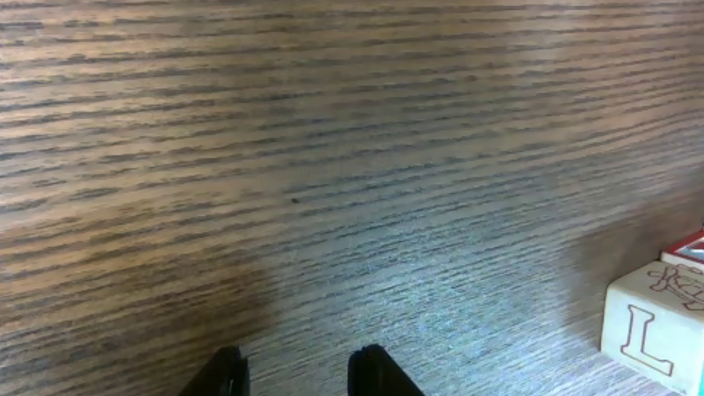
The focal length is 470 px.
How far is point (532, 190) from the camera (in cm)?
13.3
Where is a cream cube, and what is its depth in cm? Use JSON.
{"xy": [678, 314], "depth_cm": 14.4}
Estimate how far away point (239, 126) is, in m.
0.091
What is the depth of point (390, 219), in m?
0.113
